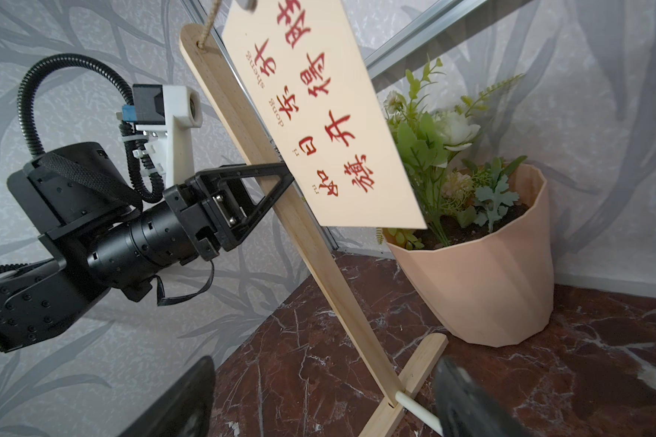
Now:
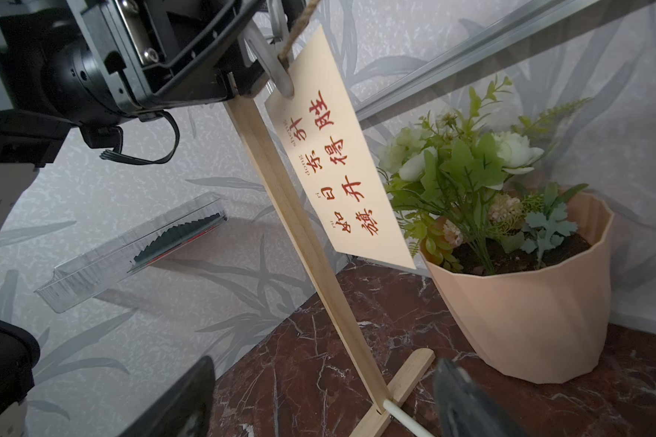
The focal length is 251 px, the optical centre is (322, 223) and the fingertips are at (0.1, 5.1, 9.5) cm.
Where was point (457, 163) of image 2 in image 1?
[404, 145]
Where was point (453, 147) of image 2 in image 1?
[398, 130]
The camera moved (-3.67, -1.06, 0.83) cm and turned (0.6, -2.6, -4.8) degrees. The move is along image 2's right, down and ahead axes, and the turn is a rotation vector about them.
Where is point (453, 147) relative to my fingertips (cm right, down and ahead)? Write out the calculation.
In image 1: (398, 130)
Lens distortion: small
Corrected for the turn = (398, 130) rotated by (-0.6, 2.6, 4.8) degrees = (418, 139)
Parallax in x = 418 - 453 = -35 px
Pixels from centre = 418 - 322 = 96 px
Depth = (focal length * move right - pixels from centre * move ahead) / parallax = (251 * (-3.67) - 96 * 0.83) / (-35) = (-921.17 - 79.68) / (-35) = -1000.85 / (-35) = 28.6 cm
Right of the camera: about 14.9 cm
Down from the camera: about -8.1 cm
Offset = (right, down, depth) - fingertips = (14.9, -8.1, 28.6) - (0.1, 5.1, 9.5) = (14.8, -13.2, 19.1) cm
Would closing now pinch that exact spot? no
